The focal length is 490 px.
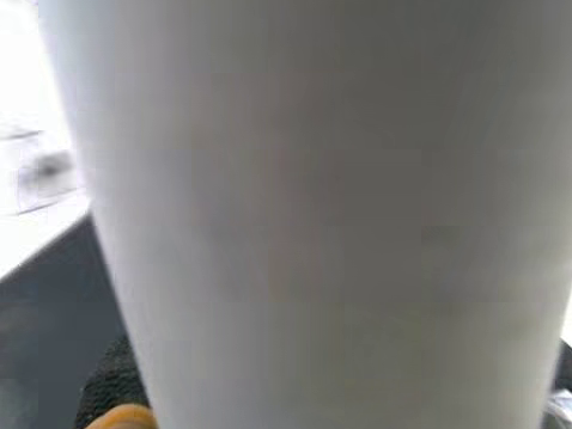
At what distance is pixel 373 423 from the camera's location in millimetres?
60

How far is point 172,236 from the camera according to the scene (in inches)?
2.19

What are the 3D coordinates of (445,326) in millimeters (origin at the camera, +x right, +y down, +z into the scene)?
(17, 12, 54)

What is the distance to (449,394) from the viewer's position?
0.190 ft

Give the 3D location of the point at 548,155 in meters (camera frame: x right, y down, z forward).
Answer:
(0.026, -0.006, 0.049)

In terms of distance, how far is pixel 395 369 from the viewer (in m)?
0.056

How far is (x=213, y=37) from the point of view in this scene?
0.151ft

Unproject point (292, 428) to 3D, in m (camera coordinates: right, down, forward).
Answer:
(0.001, 0.027, 0.062)

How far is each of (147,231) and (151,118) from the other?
1.4 centimetres

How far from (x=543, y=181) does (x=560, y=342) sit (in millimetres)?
25

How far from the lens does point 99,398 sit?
7.4 centimetres

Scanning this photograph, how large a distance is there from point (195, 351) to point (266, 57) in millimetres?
37

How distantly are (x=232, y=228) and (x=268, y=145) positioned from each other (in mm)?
10

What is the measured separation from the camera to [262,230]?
51mm

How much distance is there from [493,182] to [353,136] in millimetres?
14

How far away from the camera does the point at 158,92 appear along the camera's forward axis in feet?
0.161

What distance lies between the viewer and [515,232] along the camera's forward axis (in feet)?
0.165

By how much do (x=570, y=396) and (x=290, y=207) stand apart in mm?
48
